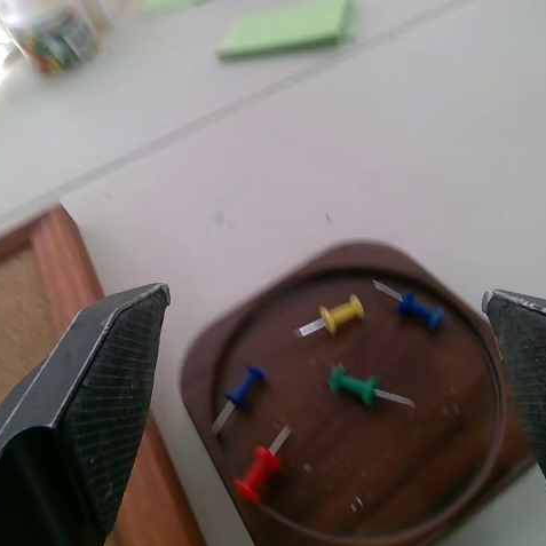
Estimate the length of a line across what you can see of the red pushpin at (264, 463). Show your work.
Real size ≈ 2.3 cm
Edges: (242, 497), (288, 427)
Size in the image = sqrt((288 - 242)^2 + (497 - 427)^2) = 84 px
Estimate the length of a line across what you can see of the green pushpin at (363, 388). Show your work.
Real size ≈ 2.3 cm
Edges: (331, 375), (402, 404)
Size in the image = sqrt((402 - 331)^2 + (404 - 375)^2) = 77 px
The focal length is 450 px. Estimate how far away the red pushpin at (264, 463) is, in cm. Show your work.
Depth = focal length * real size / size in the image = 450 * 2.3 / 84 = 12.3 cm
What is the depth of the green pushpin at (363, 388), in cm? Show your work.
Depth = focal length * real size / size in the image = 450 * 2.3 / 77 = 13.4 cm
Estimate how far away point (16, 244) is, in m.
0.216
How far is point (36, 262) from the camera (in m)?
0.205
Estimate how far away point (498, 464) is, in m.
0.117
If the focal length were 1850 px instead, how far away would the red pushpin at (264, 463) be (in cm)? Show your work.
Depth = focal length * real size / size in the image = 1850 * 2.3 / 84 = 50.7 cm
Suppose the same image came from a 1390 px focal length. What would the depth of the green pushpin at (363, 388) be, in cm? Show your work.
Depth = focal length * real size / size in the image = 1390 * 2.3 / 77 = 41.5 cm
